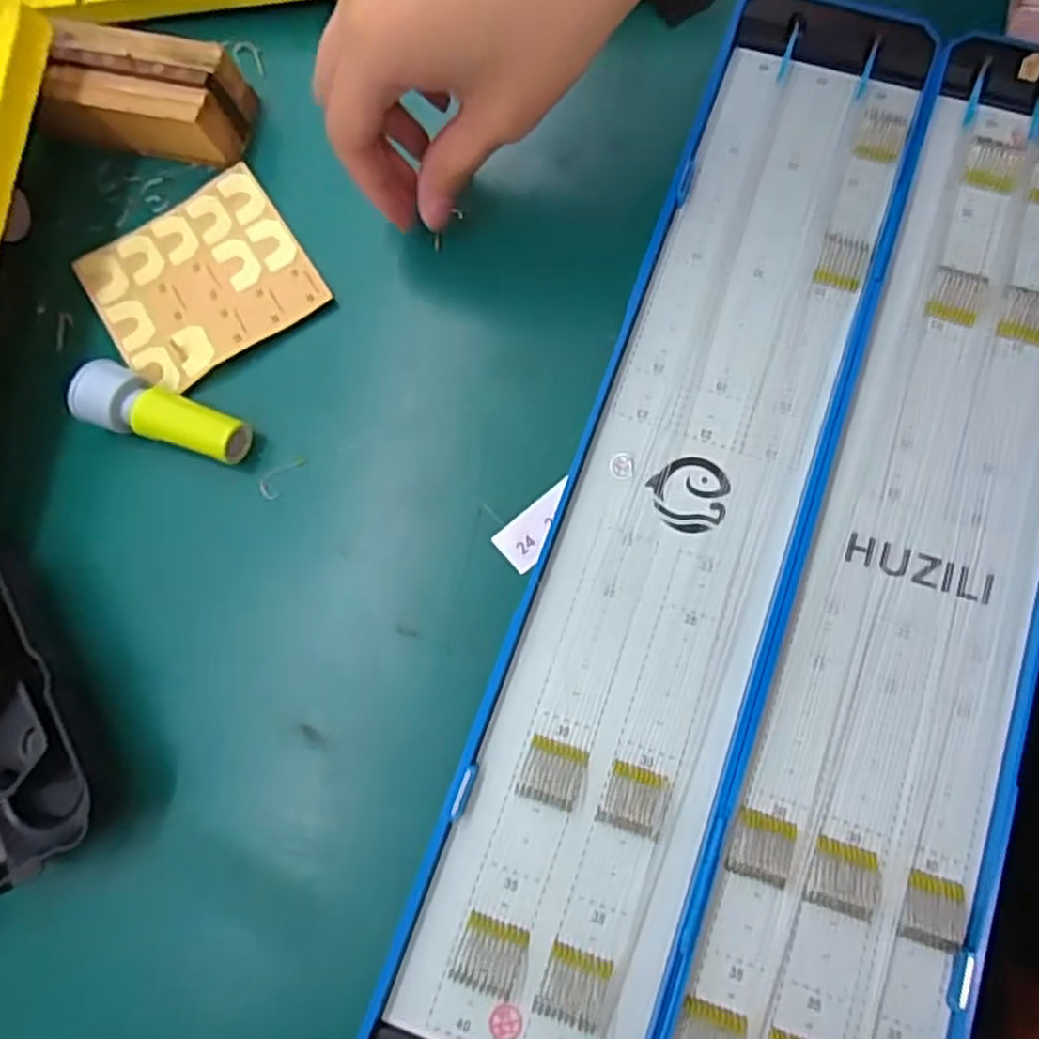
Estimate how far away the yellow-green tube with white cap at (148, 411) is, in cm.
27.2
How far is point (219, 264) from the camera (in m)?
0.29
